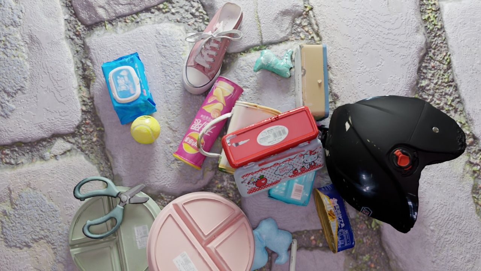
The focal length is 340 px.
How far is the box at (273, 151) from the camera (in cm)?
72.9
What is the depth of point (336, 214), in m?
0.748
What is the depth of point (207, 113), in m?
0.755
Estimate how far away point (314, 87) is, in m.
0.761
